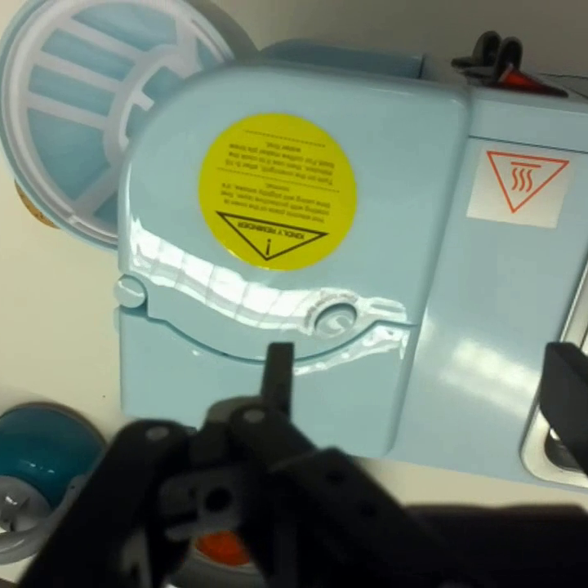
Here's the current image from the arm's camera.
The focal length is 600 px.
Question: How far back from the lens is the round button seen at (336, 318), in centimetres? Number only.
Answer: 26.4

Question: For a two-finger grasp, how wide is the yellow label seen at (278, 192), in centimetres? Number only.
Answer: 6.5

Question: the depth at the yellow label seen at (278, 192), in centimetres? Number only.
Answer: 24.2

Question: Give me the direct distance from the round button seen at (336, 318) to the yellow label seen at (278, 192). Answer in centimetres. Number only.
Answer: 6.1

